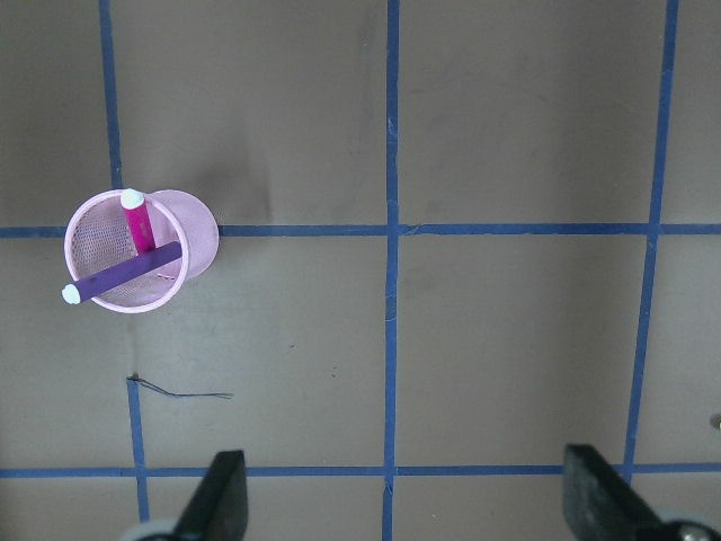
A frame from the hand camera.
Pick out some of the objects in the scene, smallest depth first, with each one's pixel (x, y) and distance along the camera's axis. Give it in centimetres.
- pink marker: [132, 201]; 35.3 cm
- purple marker: [96, 284]; 37.2 cm
- pink mesh pencil cup: [98, 237]; 40.9 cm

